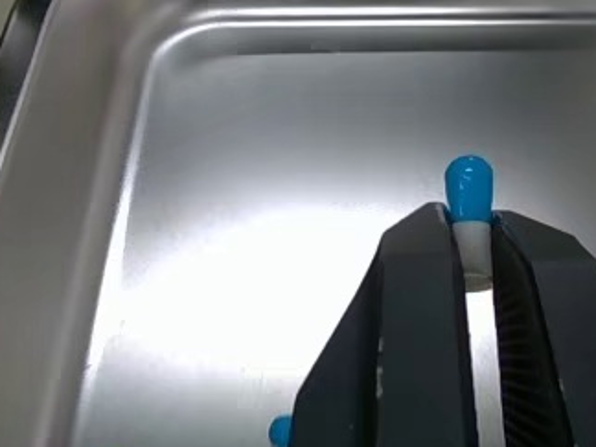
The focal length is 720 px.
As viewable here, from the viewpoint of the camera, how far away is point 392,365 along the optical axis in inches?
2.63

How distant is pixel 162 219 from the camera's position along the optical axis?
7.22 inches

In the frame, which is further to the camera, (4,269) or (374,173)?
(374,173)

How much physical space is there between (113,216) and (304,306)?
53mm

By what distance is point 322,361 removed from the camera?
0.237 feet

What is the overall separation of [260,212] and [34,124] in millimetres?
55

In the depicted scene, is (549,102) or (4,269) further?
(549,102)

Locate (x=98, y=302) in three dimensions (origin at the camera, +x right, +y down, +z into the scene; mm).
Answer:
(-45, 18, 174)

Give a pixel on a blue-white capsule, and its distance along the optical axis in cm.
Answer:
(468, 186), 10.6 cm

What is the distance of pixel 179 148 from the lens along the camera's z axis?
194 millimetres

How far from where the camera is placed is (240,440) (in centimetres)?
15.5

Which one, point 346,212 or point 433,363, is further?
point 346,212

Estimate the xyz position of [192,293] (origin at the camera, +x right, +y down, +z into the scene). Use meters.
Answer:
(-0.024, 0.016, 0.173)

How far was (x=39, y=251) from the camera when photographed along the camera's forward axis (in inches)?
6.61

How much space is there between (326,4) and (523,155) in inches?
2.92

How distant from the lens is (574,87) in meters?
0.189

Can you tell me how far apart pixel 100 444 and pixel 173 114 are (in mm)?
85

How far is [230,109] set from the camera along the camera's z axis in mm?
198
